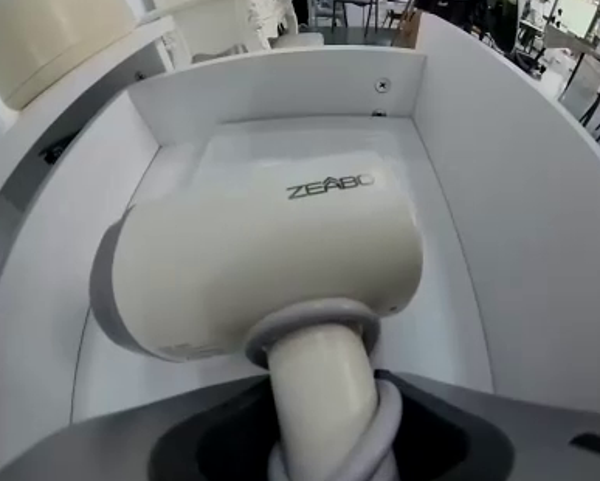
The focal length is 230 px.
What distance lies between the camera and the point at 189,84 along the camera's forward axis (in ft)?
0.66

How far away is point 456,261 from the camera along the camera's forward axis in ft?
0.42

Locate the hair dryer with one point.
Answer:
[264, 262]

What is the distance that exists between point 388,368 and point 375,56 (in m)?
0.24

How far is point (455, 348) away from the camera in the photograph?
0.10 meters

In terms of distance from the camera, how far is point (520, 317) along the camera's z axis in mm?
78

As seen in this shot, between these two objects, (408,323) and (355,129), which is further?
(355,129)

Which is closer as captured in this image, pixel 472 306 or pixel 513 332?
pixel 513 332

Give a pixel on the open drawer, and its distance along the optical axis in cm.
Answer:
(279, 101), 21.3 cm

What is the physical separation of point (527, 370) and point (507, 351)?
0.64 inches

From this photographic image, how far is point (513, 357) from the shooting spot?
3.06 inches

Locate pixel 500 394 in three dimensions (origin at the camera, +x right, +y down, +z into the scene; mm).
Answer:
(104, 81, 81)

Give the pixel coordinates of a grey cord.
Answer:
[363, 449]

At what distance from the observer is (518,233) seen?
0.270 feet

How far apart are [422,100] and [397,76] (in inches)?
1.22

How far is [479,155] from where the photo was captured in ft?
0.36

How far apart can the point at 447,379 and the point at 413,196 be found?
125 millimetres

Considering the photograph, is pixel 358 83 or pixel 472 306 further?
pixel 358 83

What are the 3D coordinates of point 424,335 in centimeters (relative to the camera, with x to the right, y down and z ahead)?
(6.7, 5.2, 11.0)

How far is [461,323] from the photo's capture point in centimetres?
10.9
